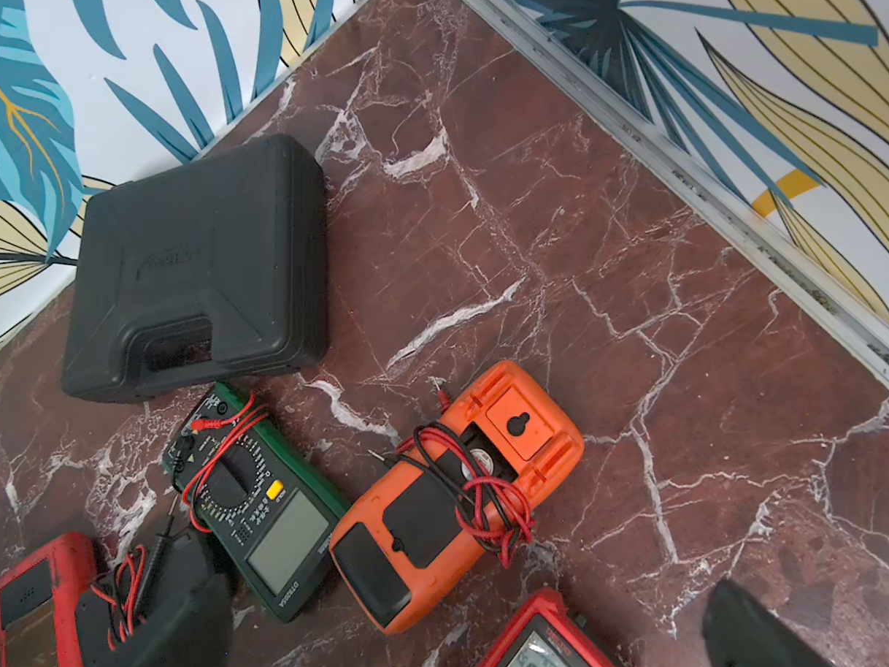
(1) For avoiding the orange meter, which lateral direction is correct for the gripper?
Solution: Left.
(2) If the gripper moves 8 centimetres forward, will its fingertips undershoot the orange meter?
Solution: Yes.
